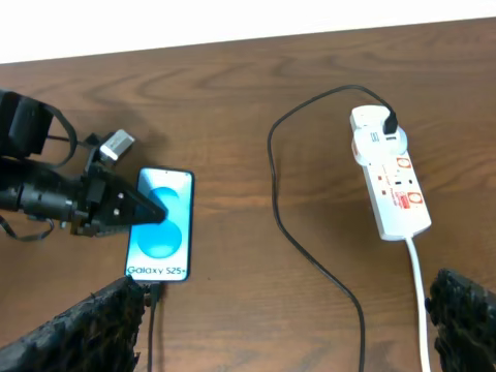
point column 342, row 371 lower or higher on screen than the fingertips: Lower.
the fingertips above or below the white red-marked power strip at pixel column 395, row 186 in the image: Below.
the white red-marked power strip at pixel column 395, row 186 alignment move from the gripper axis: Right: 6.0 inches, down: 4.5 inches.
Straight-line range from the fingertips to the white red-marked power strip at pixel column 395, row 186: 14.9 inches.
